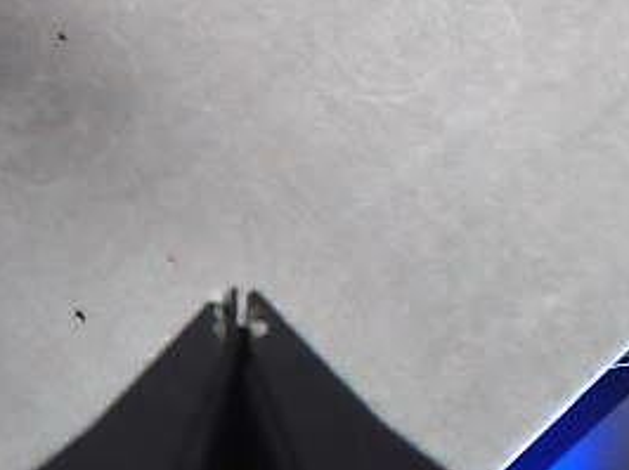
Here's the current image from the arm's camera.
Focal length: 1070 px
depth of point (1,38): 46.3 cm.
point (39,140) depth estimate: 45.7 cm.
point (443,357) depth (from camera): 45.8 cm.
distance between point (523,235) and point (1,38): 24.5 cm.
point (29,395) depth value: 43.7 cm.
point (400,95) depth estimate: 47.9 cm.
